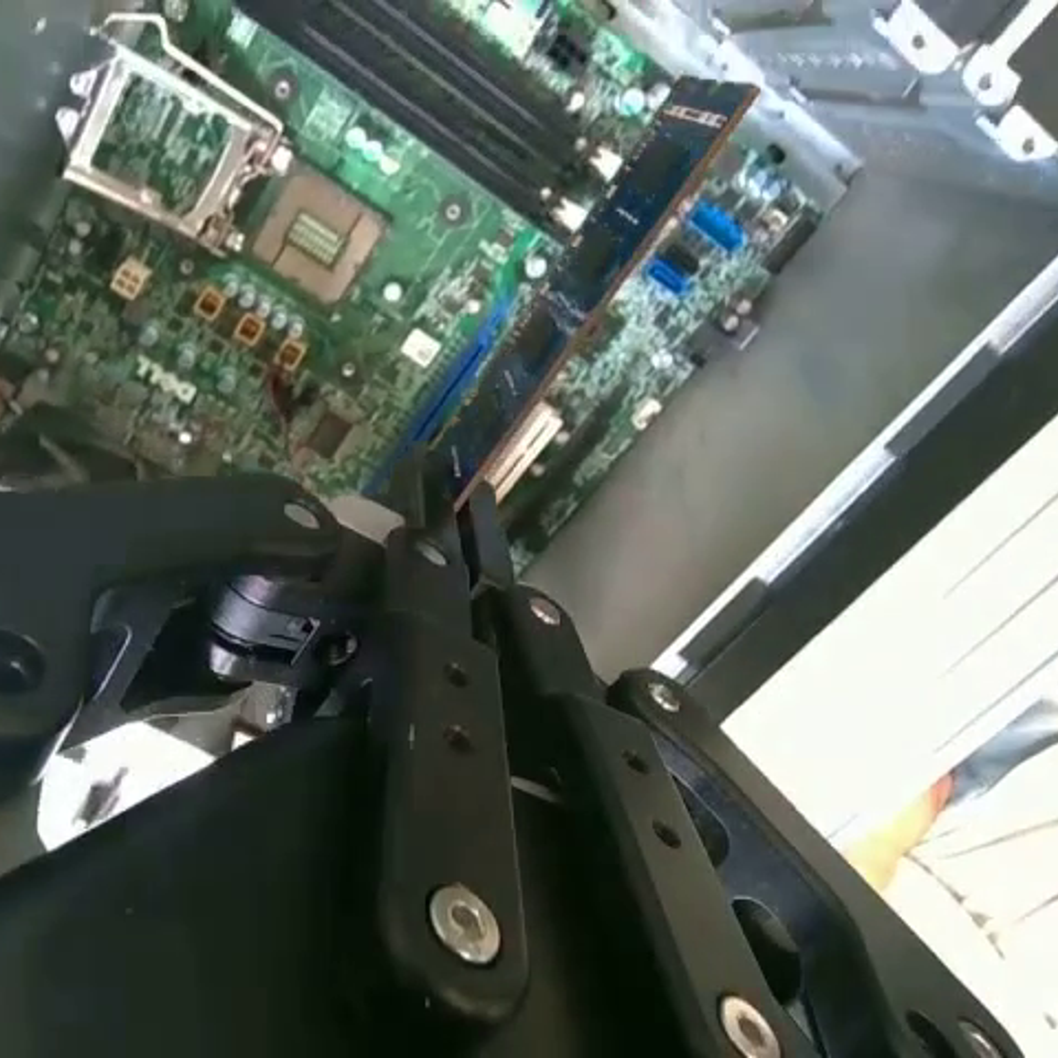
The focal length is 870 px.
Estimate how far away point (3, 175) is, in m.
0.28
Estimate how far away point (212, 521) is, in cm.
10.4
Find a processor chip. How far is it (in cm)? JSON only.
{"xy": [316, 236], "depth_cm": 33.3}
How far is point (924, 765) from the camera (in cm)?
49.8
